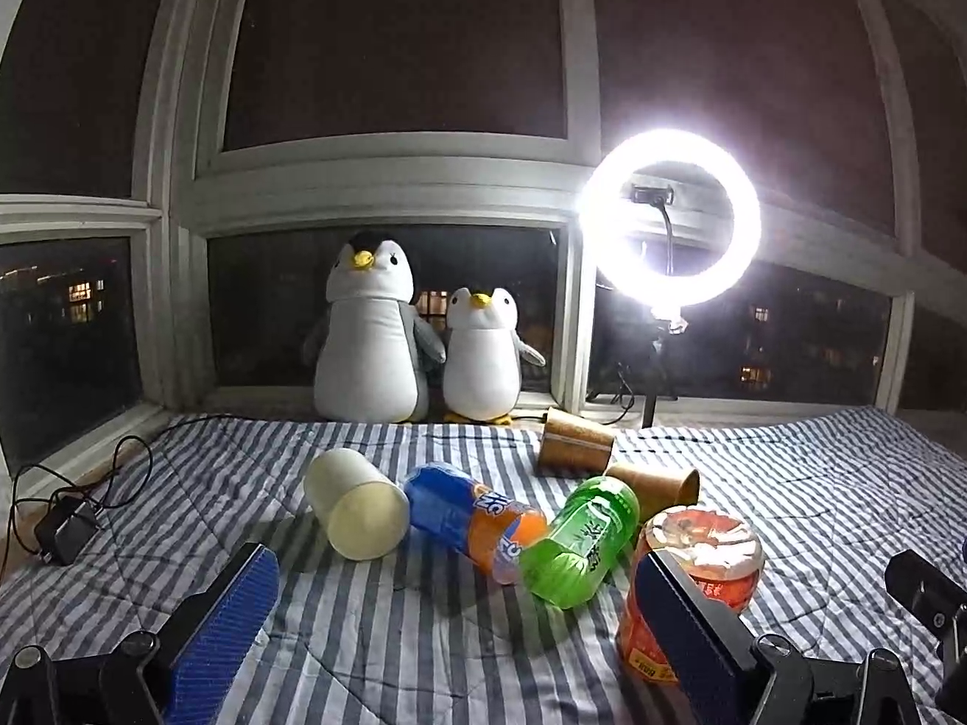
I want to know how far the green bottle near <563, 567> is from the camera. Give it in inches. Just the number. 11.9
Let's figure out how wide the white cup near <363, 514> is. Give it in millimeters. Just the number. 70
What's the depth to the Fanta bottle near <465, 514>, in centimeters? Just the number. 35.3
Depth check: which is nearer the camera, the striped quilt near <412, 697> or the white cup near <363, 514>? striped quilt
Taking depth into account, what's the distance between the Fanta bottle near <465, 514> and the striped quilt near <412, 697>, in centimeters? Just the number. 15.3
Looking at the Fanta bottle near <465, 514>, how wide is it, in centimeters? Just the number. 5.8
